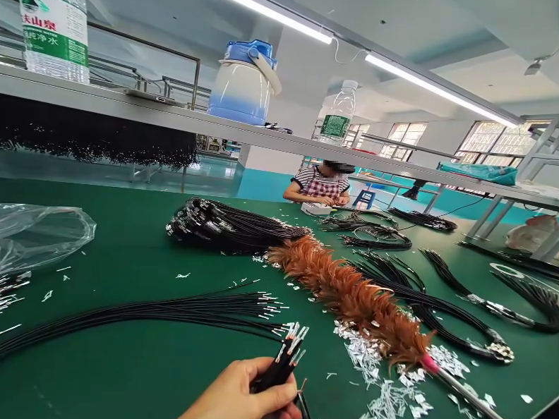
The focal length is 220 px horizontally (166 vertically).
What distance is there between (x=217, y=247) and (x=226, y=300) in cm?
24.6

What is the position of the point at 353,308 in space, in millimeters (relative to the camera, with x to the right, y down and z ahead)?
(162, 282, 475)

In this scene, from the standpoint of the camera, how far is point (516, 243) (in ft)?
4.552

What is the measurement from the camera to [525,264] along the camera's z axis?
1.077m

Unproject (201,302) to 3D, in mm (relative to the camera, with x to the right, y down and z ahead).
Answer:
(-152, 244, 463)

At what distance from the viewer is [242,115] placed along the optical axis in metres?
0.444

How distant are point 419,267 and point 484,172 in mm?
599

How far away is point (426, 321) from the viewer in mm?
519

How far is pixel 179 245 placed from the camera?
2.241 ft

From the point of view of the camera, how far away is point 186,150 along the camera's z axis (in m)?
1.804

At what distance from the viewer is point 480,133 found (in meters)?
6.027

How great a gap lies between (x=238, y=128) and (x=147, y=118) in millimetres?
135

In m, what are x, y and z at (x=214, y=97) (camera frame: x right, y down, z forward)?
(-0.124, -0.284, 0.425)

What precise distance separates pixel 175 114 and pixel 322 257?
52.2 cm

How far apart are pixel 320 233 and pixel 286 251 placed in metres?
0.362

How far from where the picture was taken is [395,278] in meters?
0.686

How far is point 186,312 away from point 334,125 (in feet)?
1.902

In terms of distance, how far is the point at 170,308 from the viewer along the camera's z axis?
43.9 cm
